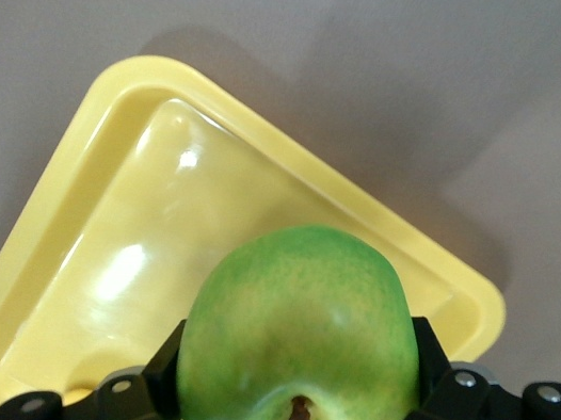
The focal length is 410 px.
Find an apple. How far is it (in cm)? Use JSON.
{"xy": [299, 328], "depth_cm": 11.1}
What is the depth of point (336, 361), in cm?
11.1
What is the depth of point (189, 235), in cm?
24.9
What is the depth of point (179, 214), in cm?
24.4
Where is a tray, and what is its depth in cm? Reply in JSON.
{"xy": [149, 200], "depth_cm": 24.0}
